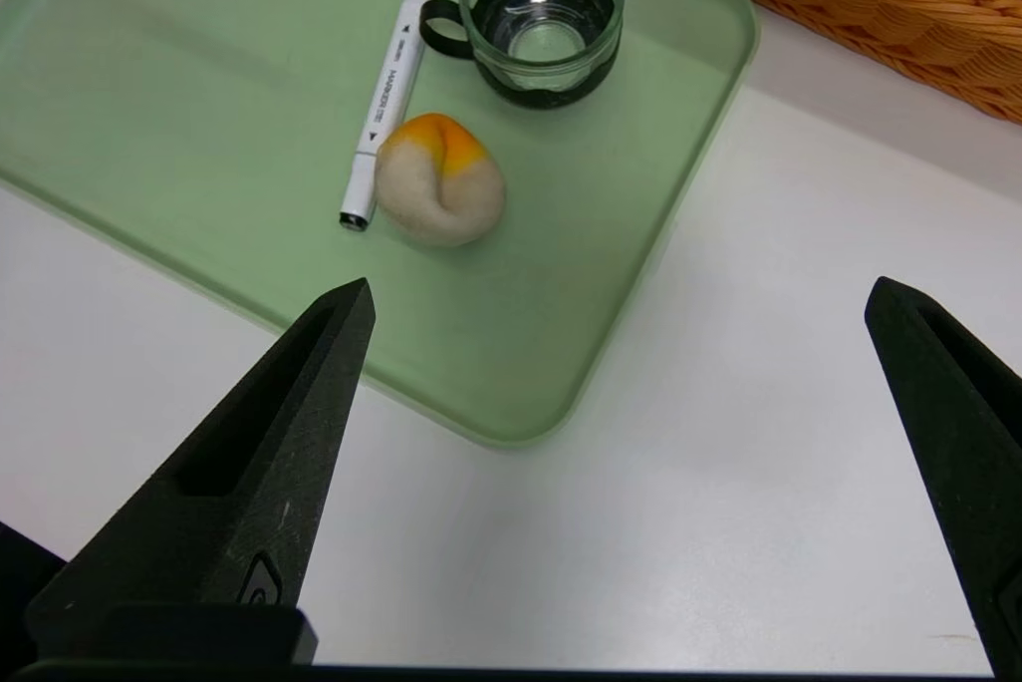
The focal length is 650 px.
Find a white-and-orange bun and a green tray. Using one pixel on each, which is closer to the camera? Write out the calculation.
White-and-orange bun: pixel (439, 179), depth ~ 29.5 cm
Green tray: pixel (151, 95), depth ~ 34.8 cm
Depths: 29.5 < 34.8
Closer to the camera: white-and-orange bun
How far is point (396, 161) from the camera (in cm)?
28.6
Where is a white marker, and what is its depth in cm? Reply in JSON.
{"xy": [394, 85], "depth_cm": 33.3}
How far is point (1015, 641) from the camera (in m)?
0.075
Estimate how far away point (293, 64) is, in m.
0.348
